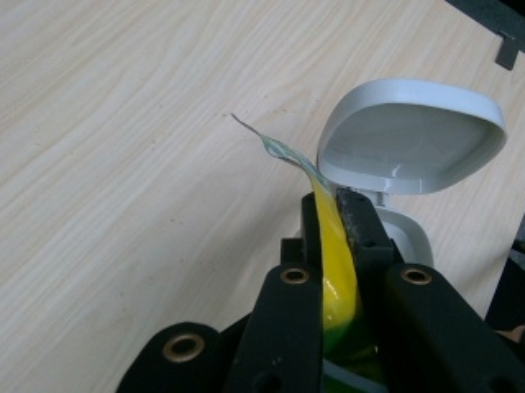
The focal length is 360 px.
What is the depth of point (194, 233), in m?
0.273
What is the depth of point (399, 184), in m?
0.195
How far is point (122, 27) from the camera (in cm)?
31.9
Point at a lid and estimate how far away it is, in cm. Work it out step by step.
Location: (414, 135)
Edge pixels: (325, 128), (502, 146)
Apparent size = sqrt((502 - 325)^2 + (146 - 128)^2) = 178 px
Actual size: about 7.4 cm
Depth = focal length * actual size / apparent size = 360 * 7.4 / 178 = 15.0 cm
